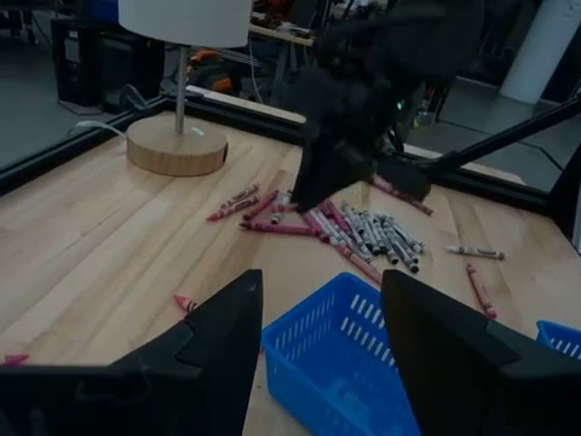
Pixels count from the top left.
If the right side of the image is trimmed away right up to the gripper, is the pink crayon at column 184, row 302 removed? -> no
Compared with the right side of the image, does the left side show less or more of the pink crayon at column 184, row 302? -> more
